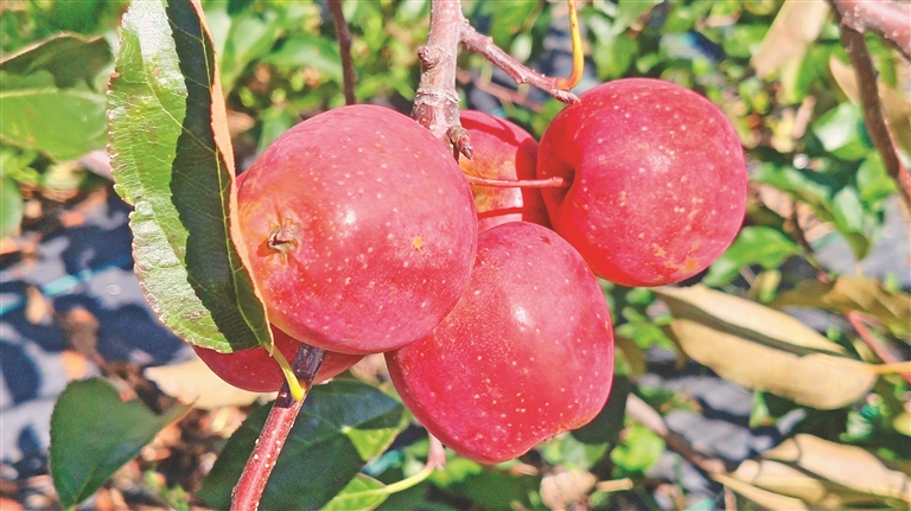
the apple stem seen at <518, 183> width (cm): 0.2
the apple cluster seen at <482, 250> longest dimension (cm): 12.0
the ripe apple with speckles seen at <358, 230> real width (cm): 4.4
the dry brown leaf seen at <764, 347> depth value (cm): 27.8
